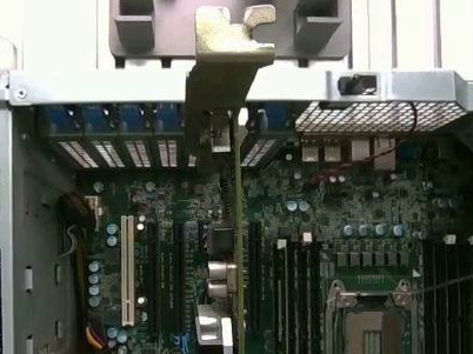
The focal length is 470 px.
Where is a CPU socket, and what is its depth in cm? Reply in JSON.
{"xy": [372, 326], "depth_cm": 37.4}
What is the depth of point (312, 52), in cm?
40.0
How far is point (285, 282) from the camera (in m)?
0.371
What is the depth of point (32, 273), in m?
0.256
